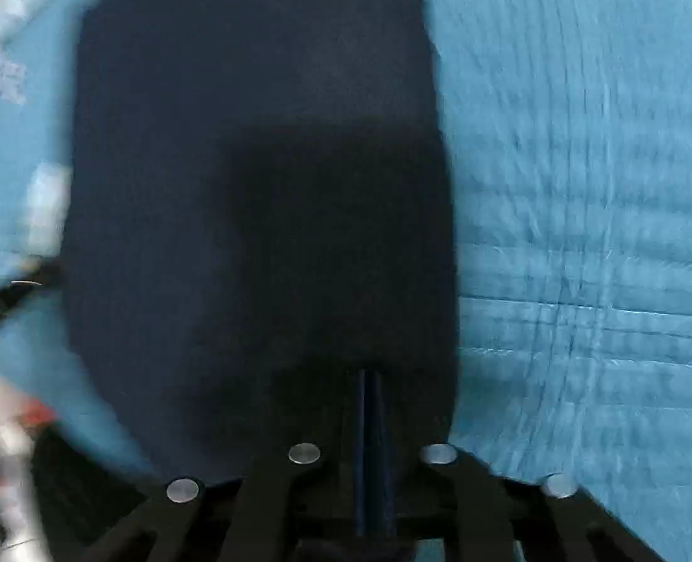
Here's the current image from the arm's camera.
* **extra camera distance the spot at [616, 5] compared to the spot at [280, 467]:** 2.2 centimetres
* **extra camera distance the spot at [359, 41] compared to the spot at [684, 282]:** 3.9 centimetres
* **extra camera distance the spot at [97, 147] compared to the spot at [346, 228]:** 4.8 centimetres
* **range the spot at [280, 467] to the spot at [684, 282]:** 14.0 centimetres
* **the spot at [475, 352] depth value:** 13.4 centimetres
* **Euclidean the spot at [616, 5]–the spot at [346, 228]:** 15.0 centimetres
